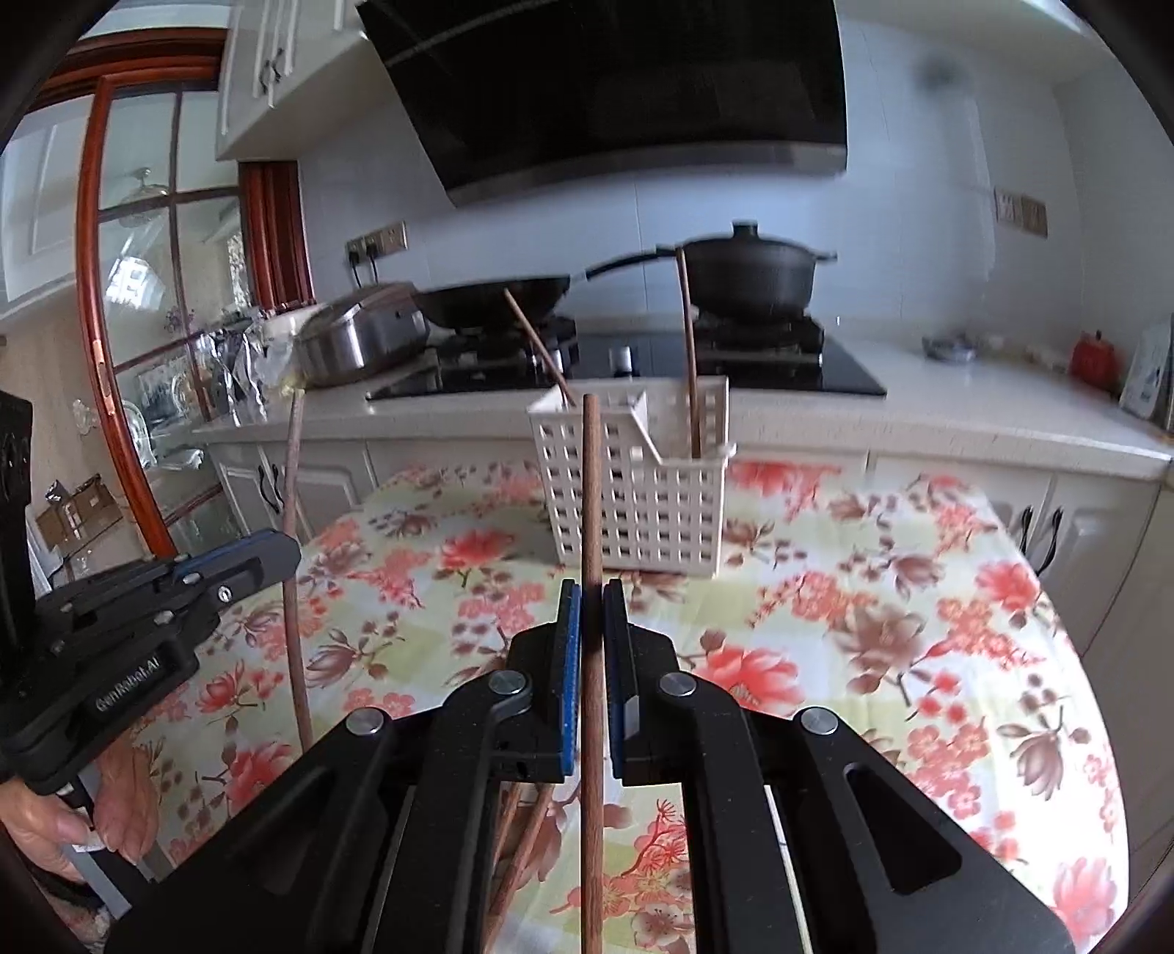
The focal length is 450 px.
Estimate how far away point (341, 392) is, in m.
0.859
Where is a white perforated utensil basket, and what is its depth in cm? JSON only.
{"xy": [662, 498], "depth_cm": 34.5}
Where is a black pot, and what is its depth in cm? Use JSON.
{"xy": [743, 276], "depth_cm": 57.1}
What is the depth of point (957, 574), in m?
0.304
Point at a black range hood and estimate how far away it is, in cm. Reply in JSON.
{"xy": [596, 104], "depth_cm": 66.0}
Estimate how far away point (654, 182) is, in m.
0.856
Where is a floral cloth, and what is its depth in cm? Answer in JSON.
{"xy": [899, 610], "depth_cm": 28.9}
